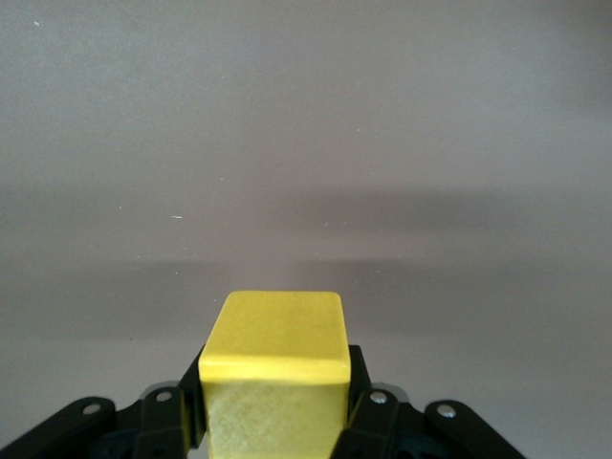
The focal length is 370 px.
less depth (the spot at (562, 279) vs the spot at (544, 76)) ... spot at (544, 76)
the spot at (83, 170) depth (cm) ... 25.3
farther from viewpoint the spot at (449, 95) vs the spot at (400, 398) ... spot at (400, 398)
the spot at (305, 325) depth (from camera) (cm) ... 13.7
